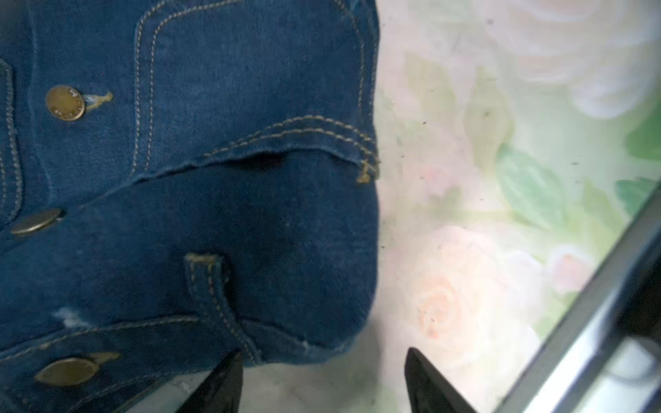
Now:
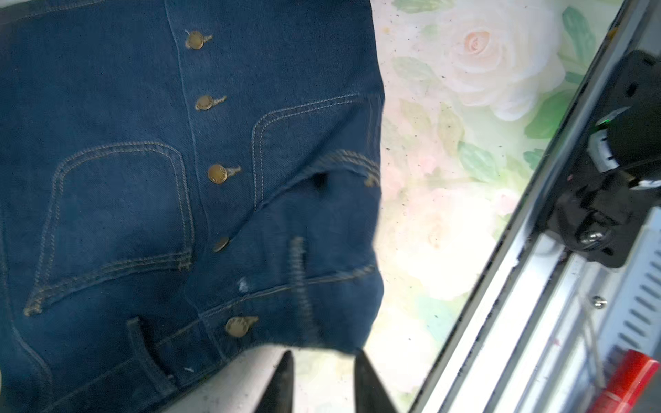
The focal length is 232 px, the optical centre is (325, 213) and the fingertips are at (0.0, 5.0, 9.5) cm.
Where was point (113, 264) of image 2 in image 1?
out of view
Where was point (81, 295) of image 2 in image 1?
out of view
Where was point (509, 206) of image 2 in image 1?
[576, 278]
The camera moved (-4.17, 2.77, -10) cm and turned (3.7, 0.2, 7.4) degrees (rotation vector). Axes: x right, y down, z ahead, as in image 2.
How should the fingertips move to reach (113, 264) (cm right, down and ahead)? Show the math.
In image 1: out of view, so can't triangulate
Depth: about 17.8 cm
Right of the camera: about -16.4 cm
Down from the camera: about 3.6 cm
Offset = (right, down, depth) - fingertips = (-16.4, 3.6, 17.8) - (0.0, 5.0, 9.5) = (-16.4, -1.4, 8.3) cm
Between the fingers? no
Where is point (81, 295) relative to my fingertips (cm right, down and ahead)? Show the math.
In image 1: out of view, so can't triangulate
Depth: about 17.1 cm
Right of the camera: about -18.1 cm
Down from the camera: about 5.6 cm
Offset = (right, down, depth) - fingertips = (-18.1, 5.6, 17.1) - (0.0, 5.0, 9.5) = (-18.1, 0.6, 7.6) cm
Between the fingers? no
